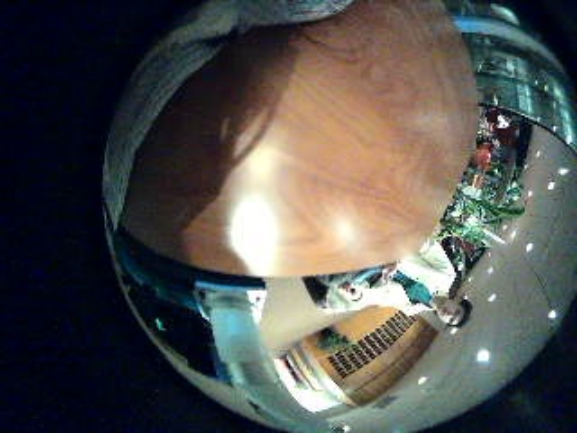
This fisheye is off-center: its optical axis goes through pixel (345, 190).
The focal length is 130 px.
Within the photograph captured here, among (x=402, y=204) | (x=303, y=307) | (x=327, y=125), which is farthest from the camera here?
(x=303, y=307)

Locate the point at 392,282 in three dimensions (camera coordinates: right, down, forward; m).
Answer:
(0.302, 0.602, 0.755)

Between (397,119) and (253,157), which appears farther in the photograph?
(397,119)

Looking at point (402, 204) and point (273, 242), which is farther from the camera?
point (402, 204)

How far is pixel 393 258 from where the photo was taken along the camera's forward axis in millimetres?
299

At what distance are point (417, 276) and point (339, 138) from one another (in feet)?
2.968

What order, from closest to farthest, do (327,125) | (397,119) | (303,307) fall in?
(327,125) → (397,119) → (303,307)

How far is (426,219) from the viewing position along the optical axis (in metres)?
0.311

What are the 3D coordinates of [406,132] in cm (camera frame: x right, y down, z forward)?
(6.9, -6.6, 13.9)

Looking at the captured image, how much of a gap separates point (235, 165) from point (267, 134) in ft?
0.092

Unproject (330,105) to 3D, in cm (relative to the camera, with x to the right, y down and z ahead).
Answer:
(-1.1, -6.0, 8.5)

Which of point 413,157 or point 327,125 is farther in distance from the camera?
point 413,157

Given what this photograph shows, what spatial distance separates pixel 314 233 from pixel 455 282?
679.7 cm

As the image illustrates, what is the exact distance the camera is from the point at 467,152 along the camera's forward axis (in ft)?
1.143

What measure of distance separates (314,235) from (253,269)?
72 millimetres

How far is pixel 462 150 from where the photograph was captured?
11.78 inches

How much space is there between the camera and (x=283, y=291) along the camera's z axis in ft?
4.270

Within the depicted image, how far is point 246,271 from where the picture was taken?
0.098 metres

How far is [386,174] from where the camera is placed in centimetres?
14.8

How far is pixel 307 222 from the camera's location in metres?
0.116

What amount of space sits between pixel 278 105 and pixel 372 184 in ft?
0.362

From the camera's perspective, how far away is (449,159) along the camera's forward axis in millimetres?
256

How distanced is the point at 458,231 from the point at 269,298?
2.048m
